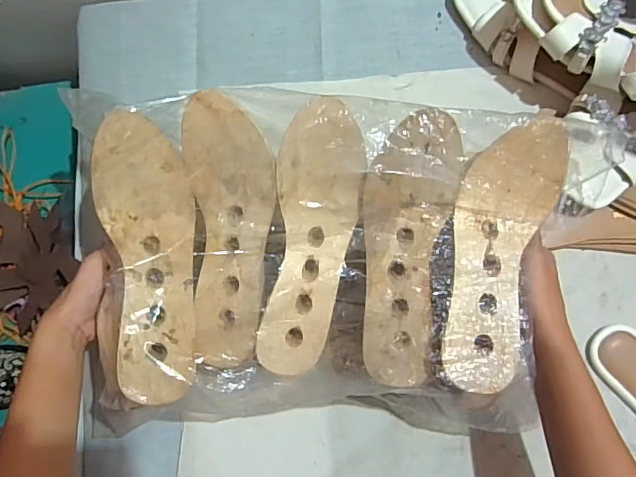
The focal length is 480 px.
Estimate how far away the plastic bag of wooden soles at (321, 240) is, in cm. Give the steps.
Edges: (89, 175), (576, 175)
True size ≈ 40.5 cm
Size in the image = 576 − 89 = 487 px
Distance from the camera = focal length × true size ÷ size in the image = 480 × 40.5 ÷ 487 = 39.9 cm
